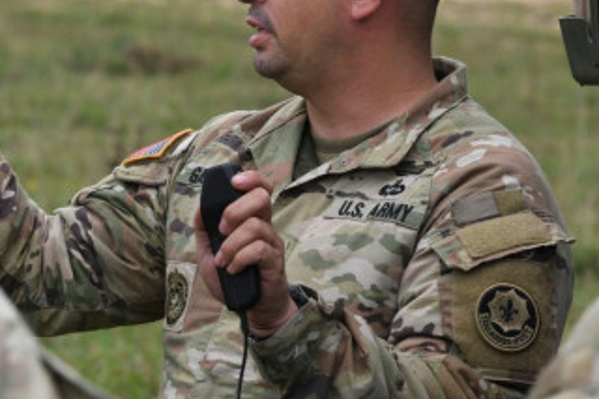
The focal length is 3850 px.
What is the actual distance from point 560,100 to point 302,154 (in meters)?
21.6

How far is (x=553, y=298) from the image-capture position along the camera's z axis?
7067 mm

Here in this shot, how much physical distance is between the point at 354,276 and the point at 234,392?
0.31m

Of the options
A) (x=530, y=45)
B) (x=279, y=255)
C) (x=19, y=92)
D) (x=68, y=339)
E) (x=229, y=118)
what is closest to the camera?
(x=279, y=255)

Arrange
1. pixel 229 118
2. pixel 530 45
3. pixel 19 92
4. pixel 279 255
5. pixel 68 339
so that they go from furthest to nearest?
pixel 530 45, pixel 19 92, pixel 68 339, pixel 229 118, pixel 279 255

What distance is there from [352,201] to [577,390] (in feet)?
10.6

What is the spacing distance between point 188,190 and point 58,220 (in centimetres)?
38

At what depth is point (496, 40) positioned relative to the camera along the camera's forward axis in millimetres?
39370

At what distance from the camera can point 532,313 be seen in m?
6.96

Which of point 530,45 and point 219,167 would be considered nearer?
point 219,167

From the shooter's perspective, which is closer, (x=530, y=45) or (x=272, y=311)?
(x=272, y=311)

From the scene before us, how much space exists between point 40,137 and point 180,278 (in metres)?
16.2

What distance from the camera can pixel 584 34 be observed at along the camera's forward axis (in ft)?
23.6

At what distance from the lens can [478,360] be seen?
6881 mm

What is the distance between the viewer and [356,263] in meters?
7.24

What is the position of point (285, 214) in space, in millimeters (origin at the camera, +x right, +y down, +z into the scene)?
(-28, 30, 7641)

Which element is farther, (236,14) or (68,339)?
(236,14)

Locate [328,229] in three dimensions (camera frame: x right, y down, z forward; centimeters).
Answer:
(6, 6, 740)

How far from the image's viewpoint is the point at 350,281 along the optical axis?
721 centimetres

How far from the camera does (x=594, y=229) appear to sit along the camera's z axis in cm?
1857

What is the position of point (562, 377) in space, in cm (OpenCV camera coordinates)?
(29, 20, 430)

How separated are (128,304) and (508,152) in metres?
1.15

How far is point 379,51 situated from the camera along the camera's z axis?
7954 millimetres
